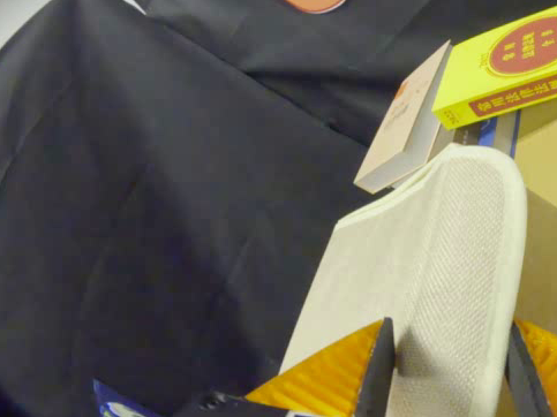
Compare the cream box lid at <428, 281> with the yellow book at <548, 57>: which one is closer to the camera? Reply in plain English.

That would be the cream box lid.

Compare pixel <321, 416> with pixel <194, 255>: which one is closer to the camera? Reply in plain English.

That would be pixel <321, 416>.

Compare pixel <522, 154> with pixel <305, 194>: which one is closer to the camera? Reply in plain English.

That would be pixel <522, 154>.

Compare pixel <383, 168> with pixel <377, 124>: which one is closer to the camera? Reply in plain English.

That would be pixel <383, 168>.

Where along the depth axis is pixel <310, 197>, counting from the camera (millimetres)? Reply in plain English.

Close to 1071 millimeters.

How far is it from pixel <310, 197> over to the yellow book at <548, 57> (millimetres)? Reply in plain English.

It comes to 820 millimeters.

